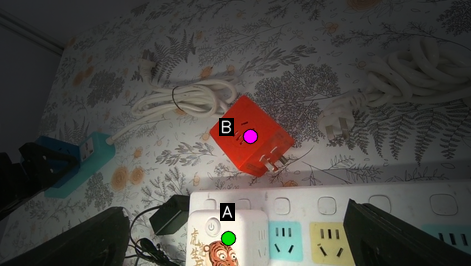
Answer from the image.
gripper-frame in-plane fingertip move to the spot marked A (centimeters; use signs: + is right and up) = [-1.0, -8.2]
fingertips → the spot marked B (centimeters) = 14.6
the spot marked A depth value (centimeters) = 18.6
